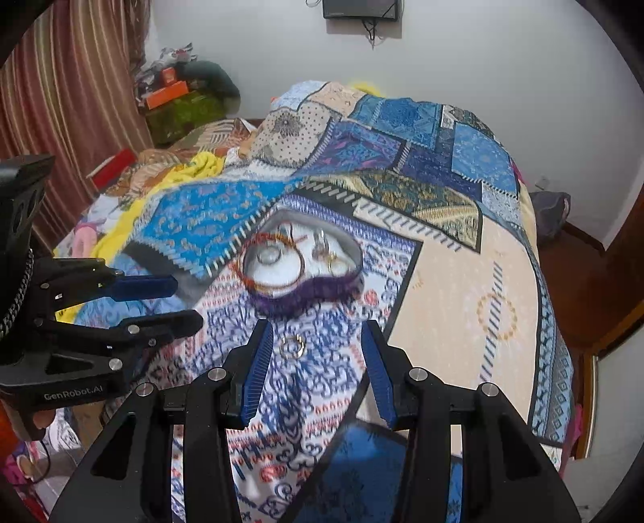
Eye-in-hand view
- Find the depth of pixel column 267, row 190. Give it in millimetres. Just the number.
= 332
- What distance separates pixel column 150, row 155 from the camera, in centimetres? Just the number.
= 86.0
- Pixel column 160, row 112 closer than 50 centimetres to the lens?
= No.
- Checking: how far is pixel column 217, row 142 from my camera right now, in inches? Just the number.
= 37.2
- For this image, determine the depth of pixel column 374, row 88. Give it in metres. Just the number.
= 1.124
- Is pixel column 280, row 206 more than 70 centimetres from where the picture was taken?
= No.
